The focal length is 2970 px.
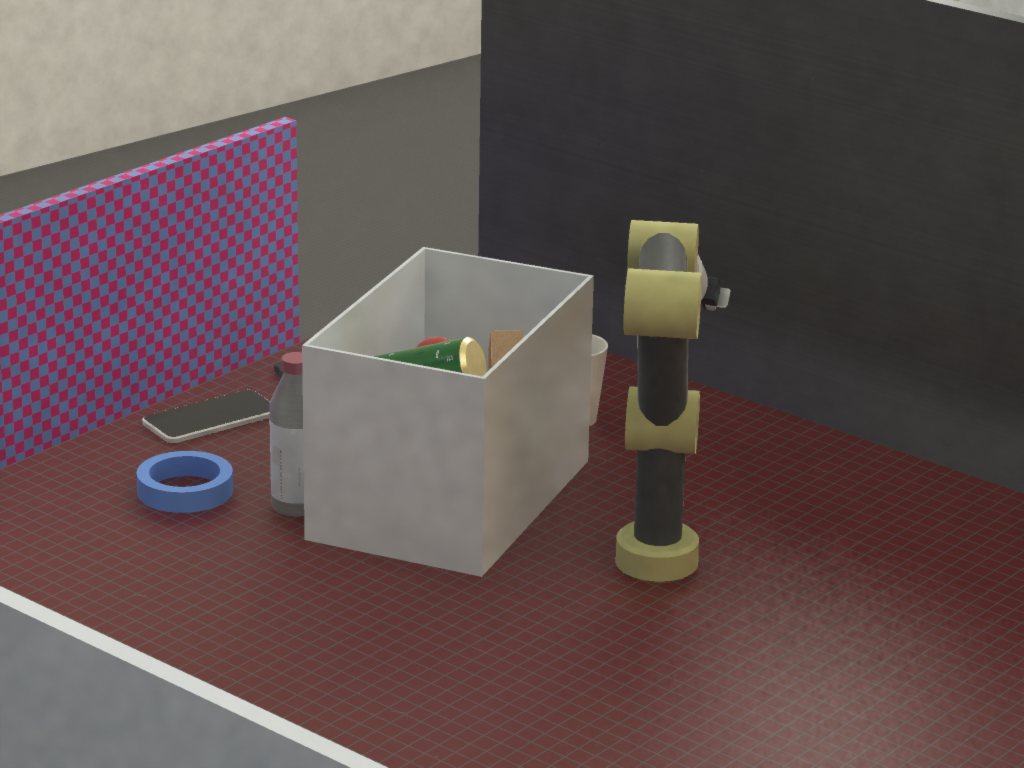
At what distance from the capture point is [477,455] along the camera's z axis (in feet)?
9.743

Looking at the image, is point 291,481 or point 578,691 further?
point 291,481

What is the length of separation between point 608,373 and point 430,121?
3477 millimetres

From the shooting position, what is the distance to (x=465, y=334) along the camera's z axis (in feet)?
10.734

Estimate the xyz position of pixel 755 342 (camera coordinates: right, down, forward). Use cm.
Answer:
(29.1, -5.0, 355.7)

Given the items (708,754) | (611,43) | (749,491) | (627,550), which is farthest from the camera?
(611,43)

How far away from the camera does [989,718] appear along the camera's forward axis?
2.780 meters

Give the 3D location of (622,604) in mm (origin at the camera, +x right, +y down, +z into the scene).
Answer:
(110, 220, 2973)

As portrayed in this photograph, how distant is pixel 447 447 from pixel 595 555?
209 millimetres

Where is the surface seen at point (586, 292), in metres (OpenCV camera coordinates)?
(0.080, -0.098, 3.175)

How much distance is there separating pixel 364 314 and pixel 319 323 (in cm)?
268.0

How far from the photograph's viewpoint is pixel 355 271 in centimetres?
604.8

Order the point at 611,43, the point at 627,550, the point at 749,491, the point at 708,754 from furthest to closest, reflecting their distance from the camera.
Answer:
the point at 611,43, the point at 749,491, the point at 627,550, the point at 708,754

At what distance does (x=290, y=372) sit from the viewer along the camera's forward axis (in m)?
3.088

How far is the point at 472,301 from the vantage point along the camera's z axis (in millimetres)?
3252

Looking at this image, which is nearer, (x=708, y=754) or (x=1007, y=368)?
(x=708, y=754)

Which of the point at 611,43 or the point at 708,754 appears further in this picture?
the point at 611,43

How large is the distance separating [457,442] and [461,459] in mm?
18

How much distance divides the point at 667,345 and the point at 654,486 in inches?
7.48

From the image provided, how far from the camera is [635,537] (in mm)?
3030

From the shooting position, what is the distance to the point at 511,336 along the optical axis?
3143 mm

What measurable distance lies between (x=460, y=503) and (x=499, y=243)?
838 millimetres

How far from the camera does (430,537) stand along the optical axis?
9.937 feet
